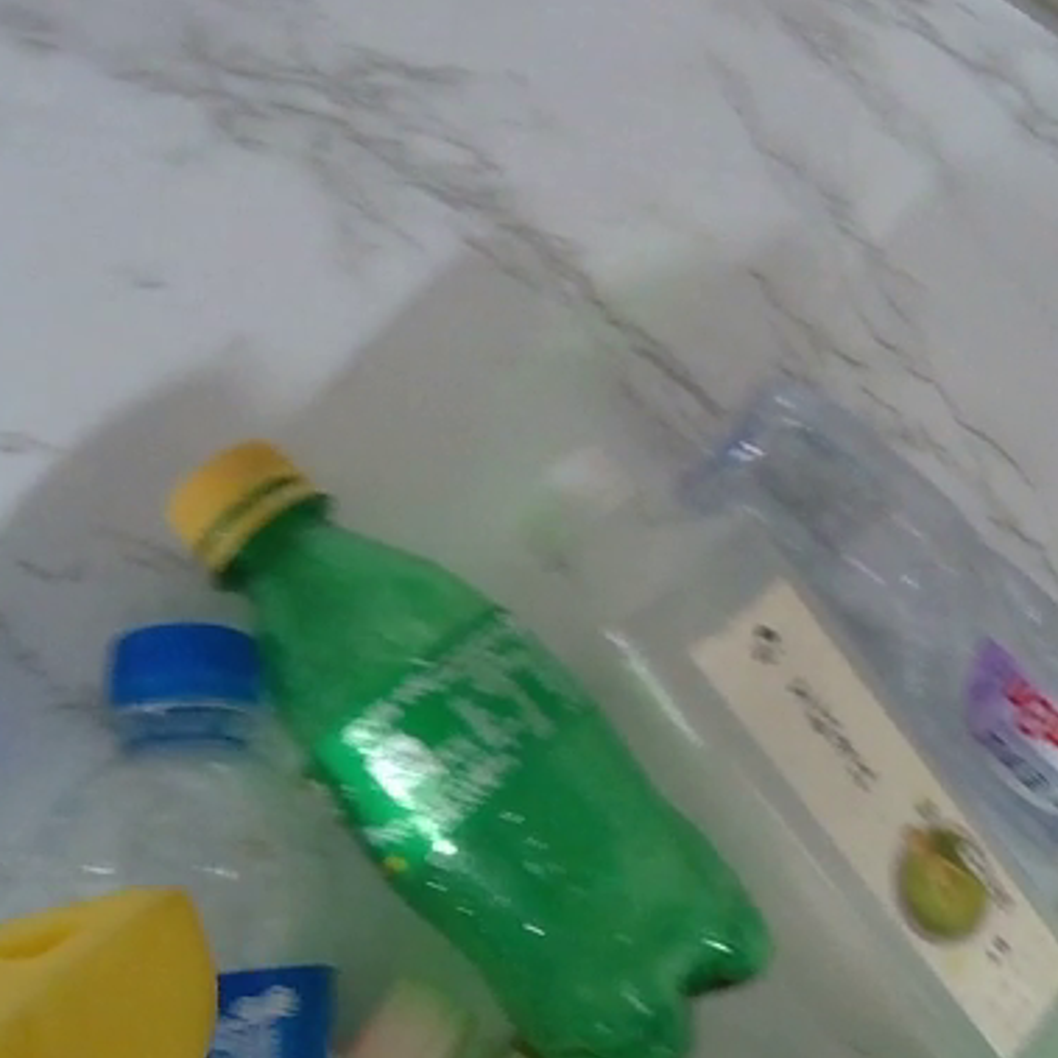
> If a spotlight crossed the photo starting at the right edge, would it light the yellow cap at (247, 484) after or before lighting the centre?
after
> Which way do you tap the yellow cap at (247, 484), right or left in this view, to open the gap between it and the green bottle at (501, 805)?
left
